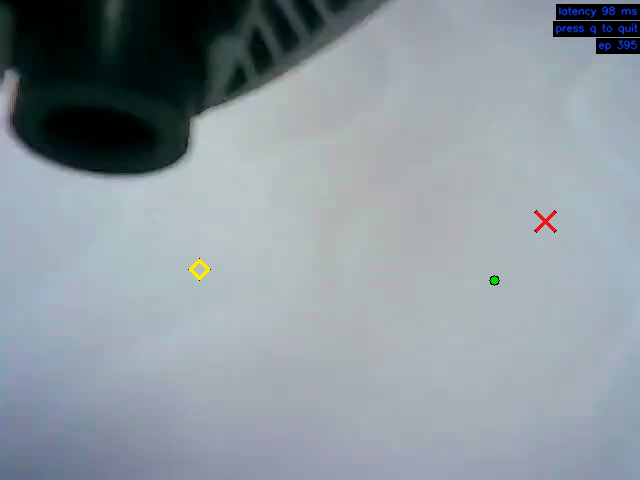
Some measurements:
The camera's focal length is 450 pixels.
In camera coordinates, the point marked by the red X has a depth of 19.6 centimetres.
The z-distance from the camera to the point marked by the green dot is 20.7 centimetres.
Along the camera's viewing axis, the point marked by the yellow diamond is 20.7 centimetres out.
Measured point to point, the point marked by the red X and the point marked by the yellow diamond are 15.5 centimetres apart.
